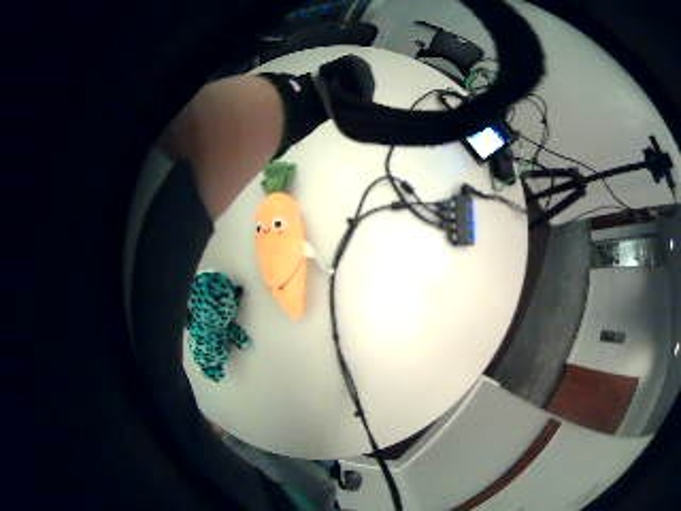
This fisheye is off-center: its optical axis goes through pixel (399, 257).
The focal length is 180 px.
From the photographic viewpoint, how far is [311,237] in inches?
8.56

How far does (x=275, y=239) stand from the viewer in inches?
6.45

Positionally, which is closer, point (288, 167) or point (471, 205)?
point (288, 167)

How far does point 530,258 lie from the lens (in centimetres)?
144.6

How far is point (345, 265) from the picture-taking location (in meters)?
0.232

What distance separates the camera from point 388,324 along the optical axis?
0.794ft

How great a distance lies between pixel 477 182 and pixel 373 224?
0.238 m

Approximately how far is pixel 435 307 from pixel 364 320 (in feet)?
0.362

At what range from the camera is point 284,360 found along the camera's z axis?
186 mm

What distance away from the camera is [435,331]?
26.2cm

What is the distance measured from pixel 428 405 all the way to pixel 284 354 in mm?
264

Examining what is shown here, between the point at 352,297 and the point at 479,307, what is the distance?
22.4 cm

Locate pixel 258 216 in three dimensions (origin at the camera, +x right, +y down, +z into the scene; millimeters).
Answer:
(-167, -49, 159)

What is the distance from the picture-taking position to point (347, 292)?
23.0 centimetres

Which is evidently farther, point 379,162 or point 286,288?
point 379,162

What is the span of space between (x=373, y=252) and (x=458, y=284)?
5.91 inches

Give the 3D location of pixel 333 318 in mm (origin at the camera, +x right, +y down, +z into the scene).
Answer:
(-86, 79, 207)

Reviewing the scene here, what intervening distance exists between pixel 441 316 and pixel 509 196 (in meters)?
0.317

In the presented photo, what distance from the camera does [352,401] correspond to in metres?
0.208

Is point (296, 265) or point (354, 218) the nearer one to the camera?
point (296, 265)

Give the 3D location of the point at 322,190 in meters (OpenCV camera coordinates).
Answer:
(-0.111, -0.097, 0.224)
